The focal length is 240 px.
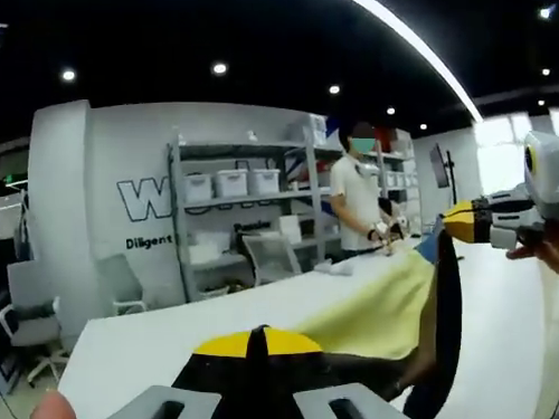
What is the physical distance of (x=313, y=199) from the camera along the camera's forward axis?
8.765 ft

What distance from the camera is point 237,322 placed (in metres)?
0.746

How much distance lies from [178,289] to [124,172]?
1441 mm

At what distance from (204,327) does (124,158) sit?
2267 millimetres

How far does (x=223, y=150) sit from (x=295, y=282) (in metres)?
1.706

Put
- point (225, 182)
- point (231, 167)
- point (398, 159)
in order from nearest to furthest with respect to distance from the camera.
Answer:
point (225, 182) → point (231, 167) → point (398, 159)

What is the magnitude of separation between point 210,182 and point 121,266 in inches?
44.12

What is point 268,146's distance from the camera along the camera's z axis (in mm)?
2547

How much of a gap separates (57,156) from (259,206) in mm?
2495

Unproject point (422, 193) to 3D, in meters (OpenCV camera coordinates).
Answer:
(3.240, -0.396, 4.692)

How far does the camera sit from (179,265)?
95.22 inches

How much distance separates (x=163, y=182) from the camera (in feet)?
7.888

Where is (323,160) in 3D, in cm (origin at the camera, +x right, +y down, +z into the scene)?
(67.5, -74.7, 352.5)

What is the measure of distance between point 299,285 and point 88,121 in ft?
8.687

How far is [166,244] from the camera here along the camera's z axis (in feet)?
7.751

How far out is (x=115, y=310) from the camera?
4.323 feet

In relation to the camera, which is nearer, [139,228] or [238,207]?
[139,228]

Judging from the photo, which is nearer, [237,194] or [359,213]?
[359,213]

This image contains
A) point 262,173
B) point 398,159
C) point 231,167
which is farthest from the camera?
point 398,159

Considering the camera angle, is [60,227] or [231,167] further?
[231,167]

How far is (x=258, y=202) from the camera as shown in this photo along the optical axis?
3042 mm

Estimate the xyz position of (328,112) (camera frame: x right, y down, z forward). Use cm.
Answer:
(89.5, -174.3, 396.8)

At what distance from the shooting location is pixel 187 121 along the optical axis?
2.589 metres
